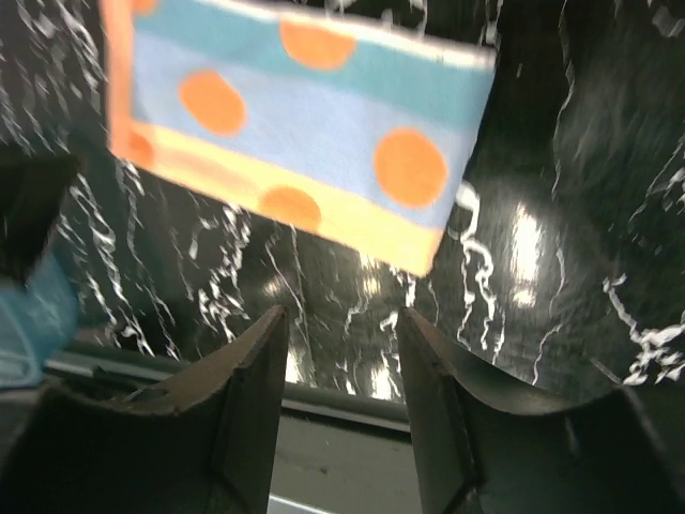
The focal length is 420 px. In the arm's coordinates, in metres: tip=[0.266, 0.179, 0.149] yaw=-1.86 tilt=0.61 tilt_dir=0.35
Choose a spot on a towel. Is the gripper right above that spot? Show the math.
Towel: at (319, 122)
Spot straight below the gripper: (421, 220)
Gap right in the picture ≈ -0.066 m
Gap up in the picture ≈ 0.056 m
Picture right, in the arm's axes = (cos(yaw), sin(yaw)) = (cos(-1.86), sin(-1.86)) = (-0.285, -0.958)
Picture up, in the arm's axes = (-sin(yaw), cos(yaw)) = (0.958, -0.285)
Move = gap right × picture right + gap up × picture up = -0.066 × (-0.285, -0.958) + 0.056 × (0.958, -0.285) = (0.072, 0.047) m
Goal = tip + move = (0.266, 0.179) + (0.072, 0.047) = (0.338, 0.226) m
Distance to move = √(0.072² + 0.047²) = 0.086 m
Lined up (within 0.02 m)? 0.086 ≥ 0.02, so no
